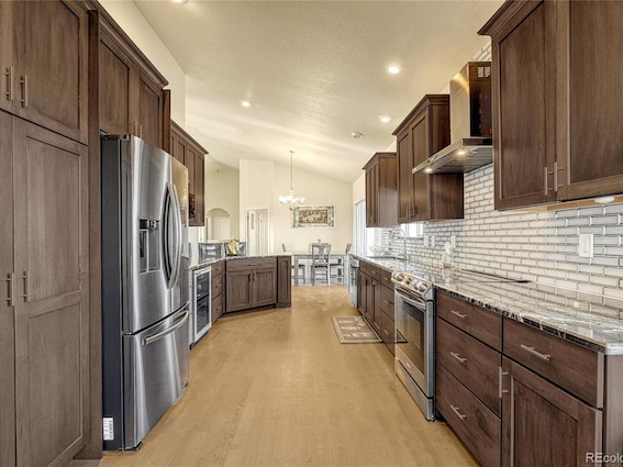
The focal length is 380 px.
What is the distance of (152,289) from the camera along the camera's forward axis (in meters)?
2.36

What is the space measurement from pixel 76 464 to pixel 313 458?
132 cm

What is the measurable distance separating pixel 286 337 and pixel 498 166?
3200 millimetres

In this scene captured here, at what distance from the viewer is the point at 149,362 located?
2.33 m

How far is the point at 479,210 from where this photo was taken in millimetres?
3194

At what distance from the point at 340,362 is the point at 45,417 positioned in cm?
255

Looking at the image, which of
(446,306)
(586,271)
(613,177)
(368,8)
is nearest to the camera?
(613,177)

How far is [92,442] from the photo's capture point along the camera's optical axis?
2118 millimetres

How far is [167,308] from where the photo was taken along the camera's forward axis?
8.39 feet

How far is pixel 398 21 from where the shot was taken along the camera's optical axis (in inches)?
115

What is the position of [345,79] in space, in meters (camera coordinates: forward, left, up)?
(4.15, -0.37, 1.70)

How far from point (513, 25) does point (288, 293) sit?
5176 millimetres

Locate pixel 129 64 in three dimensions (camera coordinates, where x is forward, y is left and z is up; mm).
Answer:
(2579, 1264, 1171)

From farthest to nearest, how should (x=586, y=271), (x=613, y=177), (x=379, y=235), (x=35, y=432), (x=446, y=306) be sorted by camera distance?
(x=379, y=235) → (x=446, y=306) → (x=586, y=271) → (x=35, y=432) → (x=613, y=177)

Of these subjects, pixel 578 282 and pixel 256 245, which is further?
pixel 256 245

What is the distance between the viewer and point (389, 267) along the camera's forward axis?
13.0ft

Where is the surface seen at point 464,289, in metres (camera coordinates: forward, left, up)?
(2.24, -0.90, -0.33)

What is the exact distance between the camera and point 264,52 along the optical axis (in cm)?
394

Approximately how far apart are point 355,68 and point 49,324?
3.40m

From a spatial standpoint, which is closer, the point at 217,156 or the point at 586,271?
the point at 586,271

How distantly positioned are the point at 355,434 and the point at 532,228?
68.4 inches

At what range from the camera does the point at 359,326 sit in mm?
5074

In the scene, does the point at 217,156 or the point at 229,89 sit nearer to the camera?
the point at 229,89
